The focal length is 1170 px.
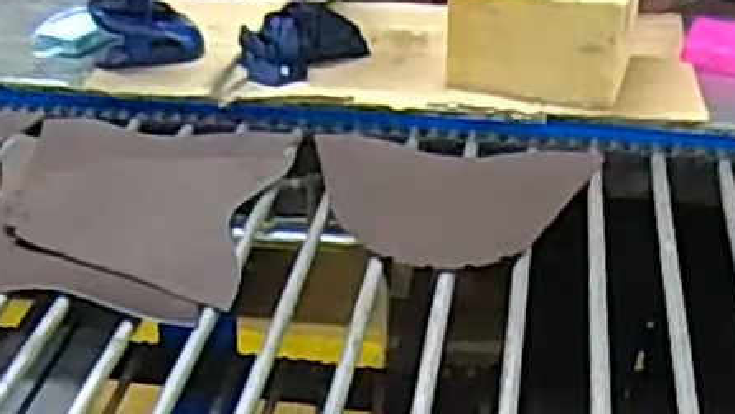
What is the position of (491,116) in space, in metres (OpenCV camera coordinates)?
(0.121, -0.089, 1.183)

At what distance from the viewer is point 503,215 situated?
3.359 ft

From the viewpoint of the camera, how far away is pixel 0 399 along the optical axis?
2.595 ft

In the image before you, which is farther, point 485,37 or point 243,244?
point 485,37

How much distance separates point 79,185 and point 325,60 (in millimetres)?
326

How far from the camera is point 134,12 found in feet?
4.085

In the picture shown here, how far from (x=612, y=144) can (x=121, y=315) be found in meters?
0.528

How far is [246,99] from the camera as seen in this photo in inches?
47.15

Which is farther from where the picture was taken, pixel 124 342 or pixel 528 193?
pixel 528 193

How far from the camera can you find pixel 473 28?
3.870 ft

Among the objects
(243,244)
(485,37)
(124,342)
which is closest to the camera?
(124,342)

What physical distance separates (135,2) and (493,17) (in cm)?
37.4

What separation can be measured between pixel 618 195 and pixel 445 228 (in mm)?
176

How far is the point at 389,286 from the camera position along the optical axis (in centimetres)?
92.8

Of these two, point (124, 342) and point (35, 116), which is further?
point (35, 116)

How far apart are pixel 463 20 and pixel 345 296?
0.381 m

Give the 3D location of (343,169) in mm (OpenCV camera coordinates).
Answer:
(-23, -35, 1089)

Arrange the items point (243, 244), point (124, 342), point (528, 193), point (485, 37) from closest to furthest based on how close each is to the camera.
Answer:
point (124, 342) < point (243, 244) < point (528, 193) < point (485, 37)

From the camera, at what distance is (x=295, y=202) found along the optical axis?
103.2cm

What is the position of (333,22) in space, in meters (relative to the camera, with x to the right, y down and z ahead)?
(-0.038, -0.200, 1.282)

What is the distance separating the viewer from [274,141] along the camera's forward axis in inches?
45.37

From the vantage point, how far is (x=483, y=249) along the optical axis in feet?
3.193

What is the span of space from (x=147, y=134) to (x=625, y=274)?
0.498m
